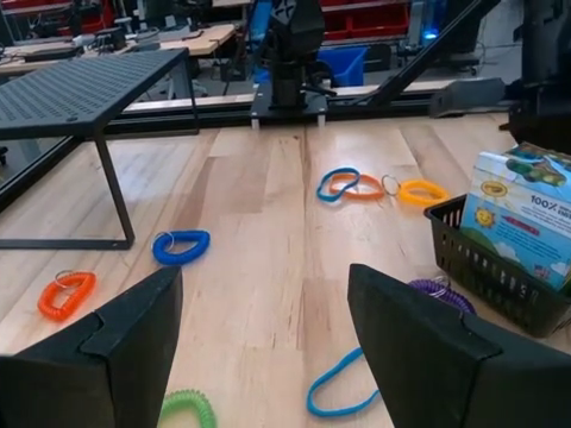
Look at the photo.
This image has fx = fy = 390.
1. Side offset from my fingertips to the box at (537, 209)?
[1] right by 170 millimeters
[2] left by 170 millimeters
1
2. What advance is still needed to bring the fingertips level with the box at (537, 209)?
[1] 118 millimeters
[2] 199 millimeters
1
